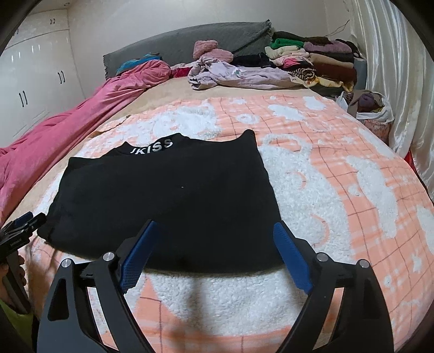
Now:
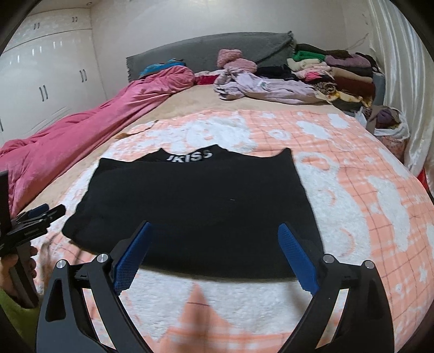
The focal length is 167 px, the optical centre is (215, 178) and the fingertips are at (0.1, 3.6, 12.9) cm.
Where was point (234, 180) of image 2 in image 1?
[192, 167]
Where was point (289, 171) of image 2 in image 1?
[252, 154]
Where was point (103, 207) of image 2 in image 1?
[71, 205]
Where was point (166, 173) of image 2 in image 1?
[130, 165]
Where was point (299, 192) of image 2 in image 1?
[261, 176]
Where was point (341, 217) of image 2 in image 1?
[313, 201]
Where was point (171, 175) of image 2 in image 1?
[134, 167]
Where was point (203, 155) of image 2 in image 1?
[164, 145]
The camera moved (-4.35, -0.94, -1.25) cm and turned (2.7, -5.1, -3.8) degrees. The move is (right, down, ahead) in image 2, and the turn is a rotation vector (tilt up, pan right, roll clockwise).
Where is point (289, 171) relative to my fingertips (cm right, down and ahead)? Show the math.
Match in image 1: (252, 154)
Lens distortion: too large to triangulate
Estimated depth ≈ 26.0 cm
Right of the camera ≈ 12.4 cm
Down from the camera ≈ -1.2 cm
From the fingertips = (right, down, depth) - fingertips = (12.4, -1.2, 26.0) - (0.1, 3.6, 12.9) = (12.3, -4.8, 13.1) cm
Between the fingers? no
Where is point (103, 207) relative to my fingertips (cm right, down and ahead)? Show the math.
Match in image 1: (71, 205)
Lens distortion: too large to triangulate
Estimated depth ≈ 24.4 cm
Right of the camera ≈ -20.0 cm
Down from the camera ≈ 5.1 cm
From the fingertips = (right, down, depth) - fingertips = (-20.0, 5.1, 24.4) - (0.1, 3.6, 12.9) = (-20.1, 1.5, 11.5) cm
Between the fingers? no
